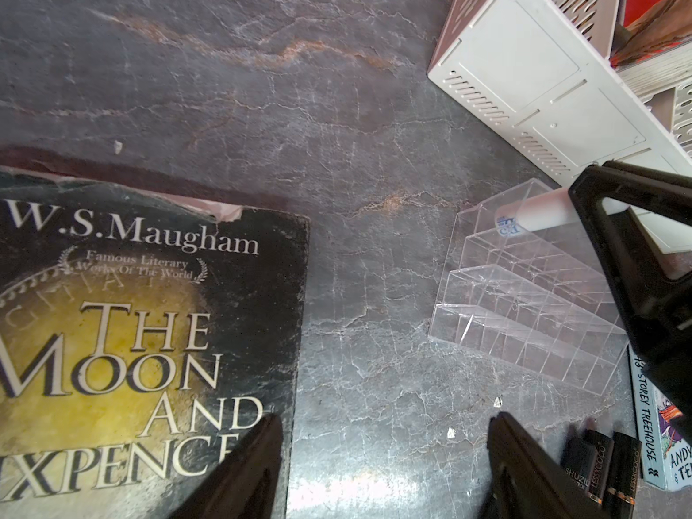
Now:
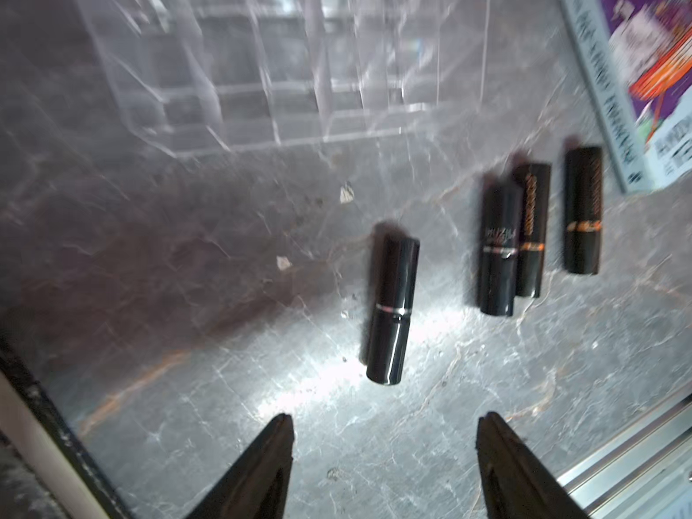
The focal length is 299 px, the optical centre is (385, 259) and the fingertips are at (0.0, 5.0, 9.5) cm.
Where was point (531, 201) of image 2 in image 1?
[599, 463]
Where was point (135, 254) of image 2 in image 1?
[382, 387]
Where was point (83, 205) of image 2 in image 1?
[374, 344]
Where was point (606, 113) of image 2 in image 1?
[641, 417]
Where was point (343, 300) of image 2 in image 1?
[471, 480]
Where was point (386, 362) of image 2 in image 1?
out of view
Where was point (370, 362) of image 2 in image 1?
out of view
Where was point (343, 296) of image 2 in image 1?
[472, 477]
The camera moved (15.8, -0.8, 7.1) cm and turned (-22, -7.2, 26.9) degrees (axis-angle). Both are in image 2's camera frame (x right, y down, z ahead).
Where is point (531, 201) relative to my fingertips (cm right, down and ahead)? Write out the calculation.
In image 1: (599, 463)
Lens distortion: small
Without the rotation = (599, 463) rotated by (22, 7.2, -26.9) degrees = (678, 221)
Disparity in x = 678 - 531 = 147 px
Pixels from centre = 678 - 385 = 293 px
Depth = (focal length * move right - pixels from centre * move ahead) / disparity = (299 * 15.8 - 293 * 7.1) / 147 = (4724.2 - 2080.3) / 147 = 2643.9 / 147 = 18.0 cm
Right of the camera ≈ 8.8 cm
Down from the camera ≈ -3.2 cm
From the fingertips = (right, down, depth) - fingertips = (8.8, -3.2, 18.0) - (0.0, 5.0, 9.5) = (8.8, -8.2, 8.5) cm
Would the fingertips close on that exact spot? no
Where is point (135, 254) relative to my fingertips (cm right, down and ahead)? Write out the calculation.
In image 1: (382, 387)
Lens distortion: small
Without the rotation = (382, 387) rotated by (22, 7.2, -26.9) degrees = (447, 250)
Disparity in x = 447 - 135 = 312 px
Pixels from centre = 447 - 385 = 62 px
Depth = (focal length * move right - pixels from centre * move ahead) / disparity = (299 * 15.8 - 62 * 7.1) / 312 = (4724.2 - 440.2) / 312 = 4284 / 312 = 13.7 cm
Right of the camera = (x - centre x) * depth / focal length = (135 - 385) * 13.7 / 299 = -11.5 cm
Down from the camera = (y - centre y) * depth / focal length = (254 - 259) * 13.7 / 299 = -0.2 cm
From the fingertips = (right, down, depth) - fingertips = (-11.5, -0.2, 13.7) - (0.0, 5.0, 9.5) = (-11.5, -5.2, 4.2) cm
Would the fingertips close on that exact spot? no
